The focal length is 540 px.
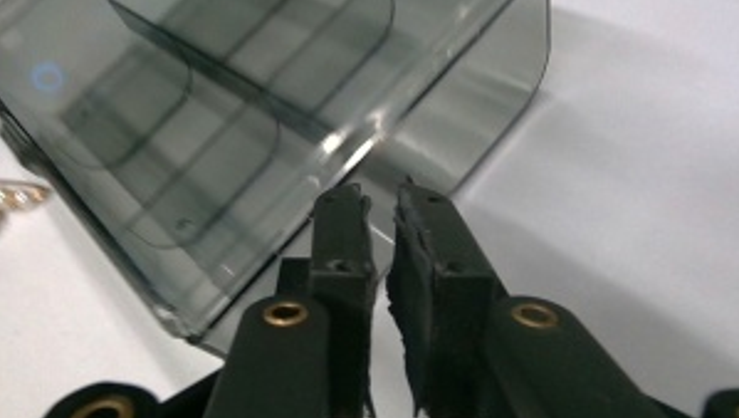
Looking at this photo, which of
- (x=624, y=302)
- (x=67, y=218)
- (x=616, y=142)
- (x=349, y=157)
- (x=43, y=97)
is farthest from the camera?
(x=43, y=97)

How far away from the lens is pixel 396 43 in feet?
0.637

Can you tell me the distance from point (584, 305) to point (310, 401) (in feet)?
0.325

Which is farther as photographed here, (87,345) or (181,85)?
(181,85)

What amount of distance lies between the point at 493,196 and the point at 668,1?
0.275ft

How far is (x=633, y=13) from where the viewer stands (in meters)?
0.171

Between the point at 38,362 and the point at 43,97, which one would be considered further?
the point at 43,97

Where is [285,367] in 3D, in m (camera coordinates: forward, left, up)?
(0.057, 0.009, -0.017)

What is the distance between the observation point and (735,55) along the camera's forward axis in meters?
0.154

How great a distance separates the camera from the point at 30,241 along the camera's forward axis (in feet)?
0.667

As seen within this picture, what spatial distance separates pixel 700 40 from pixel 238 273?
0.480 ft

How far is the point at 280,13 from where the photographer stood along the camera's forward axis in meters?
0.224

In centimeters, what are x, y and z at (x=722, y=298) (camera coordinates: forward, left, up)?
(12.6, -7.8, -2.0)

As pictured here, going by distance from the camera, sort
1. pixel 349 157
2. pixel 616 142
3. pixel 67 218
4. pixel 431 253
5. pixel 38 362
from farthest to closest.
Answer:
pixel 67 218
pixel 38 362
pixel 616 142
pixel 349 157
pixel 431 253

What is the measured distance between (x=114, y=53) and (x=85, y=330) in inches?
5.36

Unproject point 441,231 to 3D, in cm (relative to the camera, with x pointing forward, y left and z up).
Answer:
(8.1, -1.0, -0.3)

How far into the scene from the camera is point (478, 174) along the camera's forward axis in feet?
0.523

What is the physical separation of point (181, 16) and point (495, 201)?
180 mm

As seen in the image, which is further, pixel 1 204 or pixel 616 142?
pixel 1 204

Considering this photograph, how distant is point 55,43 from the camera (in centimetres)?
21.9

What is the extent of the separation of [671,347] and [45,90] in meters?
0.247

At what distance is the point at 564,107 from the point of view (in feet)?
0.531

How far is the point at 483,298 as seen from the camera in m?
0.071
